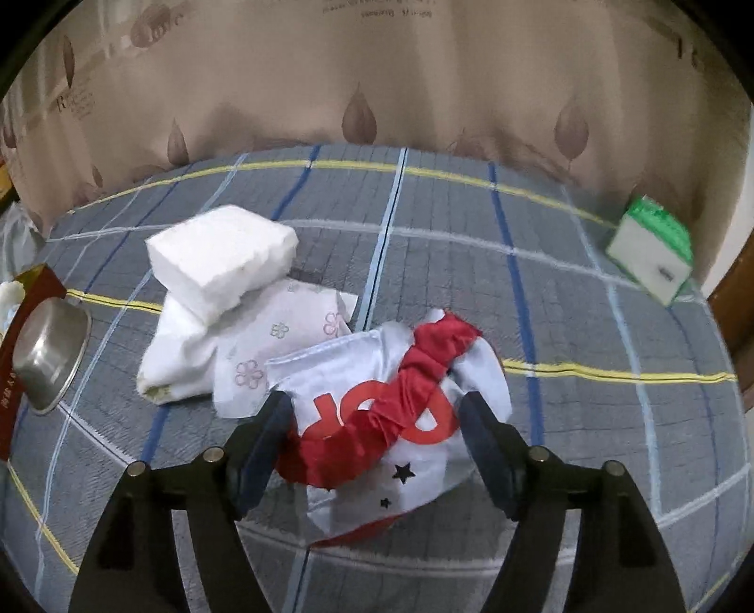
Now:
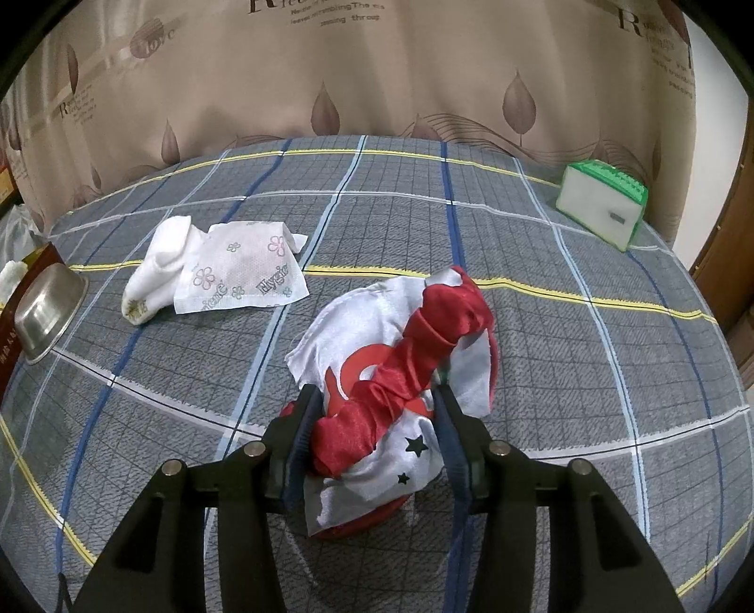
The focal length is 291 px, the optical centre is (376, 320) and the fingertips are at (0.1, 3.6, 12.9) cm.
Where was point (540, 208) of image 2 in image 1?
[592, 256]
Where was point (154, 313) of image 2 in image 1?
[180, 399]
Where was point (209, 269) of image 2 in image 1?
[254, 362]
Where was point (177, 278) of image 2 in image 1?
[211, 367]
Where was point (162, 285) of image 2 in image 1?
[191, 375]
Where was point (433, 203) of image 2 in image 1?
[492, 252]
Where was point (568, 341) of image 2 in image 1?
[620, 431]
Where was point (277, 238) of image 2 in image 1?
[334, 316]
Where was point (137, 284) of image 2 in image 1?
[159, 373]
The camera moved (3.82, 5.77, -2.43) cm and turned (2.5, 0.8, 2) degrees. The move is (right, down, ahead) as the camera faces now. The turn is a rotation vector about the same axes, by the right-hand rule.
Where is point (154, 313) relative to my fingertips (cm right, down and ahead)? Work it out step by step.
Same point in image 1: (180, 399)
Lens distortion: too large to triangulate
Estimated depth ≈ 15.2 cm
Right of the camera ≈ -14.7 cm
Down from the camera ≈ -0.5 cm
Offset = (right, down, depth) − fingertips = (-14.7, -0.5, 15.2) − (0.1, 3.6, 12.9) = (-14.8, -4.1, 2.3) cm
Between the fingers? no
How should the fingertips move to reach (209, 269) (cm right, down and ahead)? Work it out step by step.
Same point in image 1: (254, 362)
Lens distortion: too large to triangulate
Estimated depth ≈ 15.1 cm
Right of the camera ≈ -9.9 cm
Down from the camera ≈ -3.1 cm
Offset = (right, down, depth) − fingertips = (-9.9, -3.1, 15.1) − (0.1, 3.6, 12.9) = (-10.0, -6.7, 2.2) cm
Between the fingers? no
